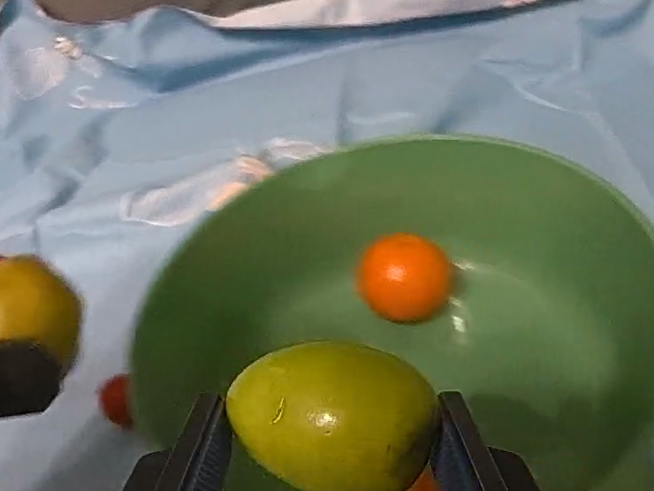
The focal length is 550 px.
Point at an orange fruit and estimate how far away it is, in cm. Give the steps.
Location: (404, 271)
Edges: (357, 277), (452, 277)
Size in the image = 452 − 357 = 95 px
True size ≈ 4.7 cm
Distance = focal length × true size / size in the image = 550 × 4.7 / 95 = 27.2 cm
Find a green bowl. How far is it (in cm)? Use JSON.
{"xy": [556, 335], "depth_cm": 24.6}
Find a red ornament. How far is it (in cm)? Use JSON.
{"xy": [114, 391], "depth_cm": 26.0}
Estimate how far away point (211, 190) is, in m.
0.362
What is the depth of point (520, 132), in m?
0.386
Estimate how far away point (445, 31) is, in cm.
53.7
